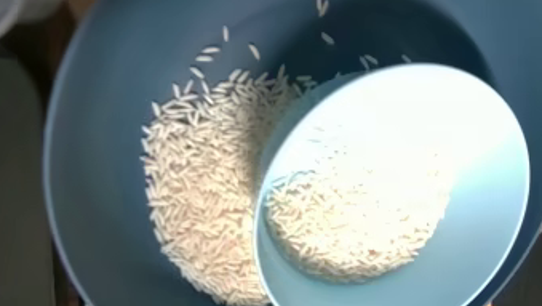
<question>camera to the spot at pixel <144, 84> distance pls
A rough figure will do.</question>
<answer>20 cm</answer>
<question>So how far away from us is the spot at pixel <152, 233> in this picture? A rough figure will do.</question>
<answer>22 cm</answer>
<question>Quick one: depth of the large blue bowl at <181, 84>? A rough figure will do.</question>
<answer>21 cm</answer>
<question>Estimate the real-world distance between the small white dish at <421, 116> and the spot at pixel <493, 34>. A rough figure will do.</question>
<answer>5 cm</answer>
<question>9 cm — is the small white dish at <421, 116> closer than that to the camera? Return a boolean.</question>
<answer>False</answer>
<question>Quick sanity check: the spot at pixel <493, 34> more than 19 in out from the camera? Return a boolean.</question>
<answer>False</answer>
